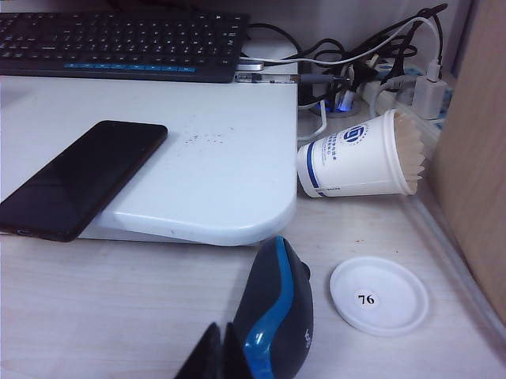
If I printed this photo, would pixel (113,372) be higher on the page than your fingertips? no
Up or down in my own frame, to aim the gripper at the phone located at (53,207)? down
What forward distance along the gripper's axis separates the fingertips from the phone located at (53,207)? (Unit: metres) 0.151 metres
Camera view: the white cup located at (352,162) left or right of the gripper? right
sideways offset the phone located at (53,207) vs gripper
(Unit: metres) left by 0.142 metres
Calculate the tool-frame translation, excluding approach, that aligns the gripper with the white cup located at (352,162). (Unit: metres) right by 0.086 metres, down by 0.061 metres
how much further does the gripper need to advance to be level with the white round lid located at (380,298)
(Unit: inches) 5.0 inches
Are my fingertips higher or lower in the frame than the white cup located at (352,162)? lower
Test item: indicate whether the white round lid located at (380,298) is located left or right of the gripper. right
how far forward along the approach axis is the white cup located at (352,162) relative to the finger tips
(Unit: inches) 8.5 inches
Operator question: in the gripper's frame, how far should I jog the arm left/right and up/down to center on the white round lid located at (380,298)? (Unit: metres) right by 0.098 metres, down by 0.129 metres
